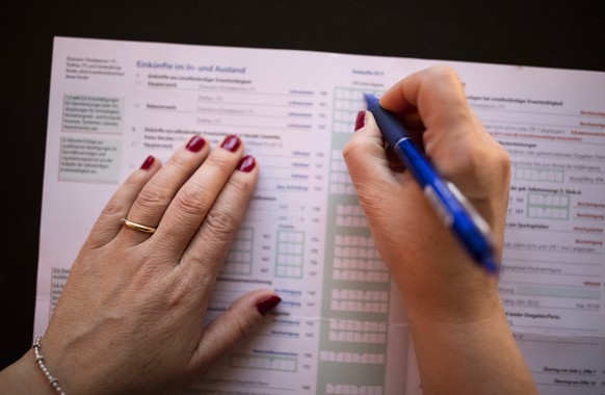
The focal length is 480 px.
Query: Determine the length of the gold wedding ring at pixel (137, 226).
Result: Maybe 22 mm.
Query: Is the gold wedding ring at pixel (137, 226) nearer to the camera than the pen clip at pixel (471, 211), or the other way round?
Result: The pen clip is in front.
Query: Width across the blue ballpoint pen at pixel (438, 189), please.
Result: The blue ballpoint pen at pixel (438, 189): about 13 mm.
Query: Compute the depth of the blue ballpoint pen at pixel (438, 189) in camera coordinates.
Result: The depth is 235 mm.
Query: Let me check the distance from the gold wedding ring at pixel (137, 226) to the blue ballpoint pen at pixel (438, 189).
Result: About 183 mm, straight-line.
